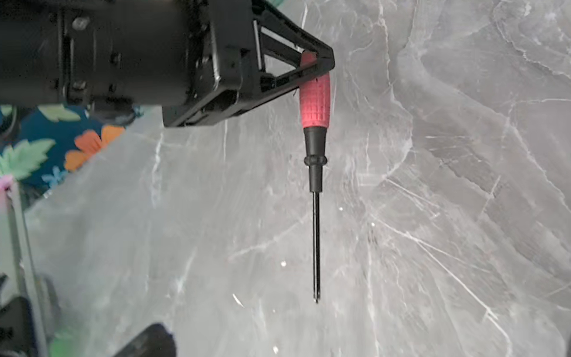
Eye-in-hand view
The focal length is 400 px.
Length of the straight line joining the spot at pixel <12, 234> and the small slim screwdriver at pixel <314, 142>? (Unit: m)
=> 0.515 m
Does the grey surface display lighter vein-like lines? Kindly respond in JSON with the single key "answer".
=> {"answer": "yes"}
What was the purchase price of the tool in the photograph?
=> The purchase price cannot be determined from the photograph.
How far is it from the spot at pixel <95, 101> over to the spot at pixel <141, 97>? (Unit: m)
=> 0.020 m
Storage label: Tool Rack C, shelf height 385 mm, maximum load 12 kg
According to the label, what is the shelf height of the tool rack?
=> 385 mm
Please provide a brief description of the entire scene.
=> A black gripper extends from the upper left and holds a screwdriver with a red and black handle and a dark shaft. Behind it lies a grey, marble-patterned surface with pale veins. Fabric with a colourful floral and leaf print is visible at the left edge.
